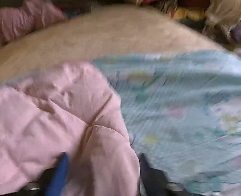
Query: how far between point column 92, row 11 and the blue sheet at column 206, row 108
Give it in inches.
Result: 49.0
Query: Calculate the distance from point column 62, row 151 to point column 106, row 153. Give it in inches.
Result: 1.6
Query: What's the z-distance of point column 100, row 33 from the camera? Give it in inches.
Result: 22.1
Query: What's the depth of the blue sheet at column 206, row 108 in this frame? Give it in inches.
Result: 8.1
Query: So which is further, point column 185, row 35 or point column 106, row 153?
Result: point column 185, row 35
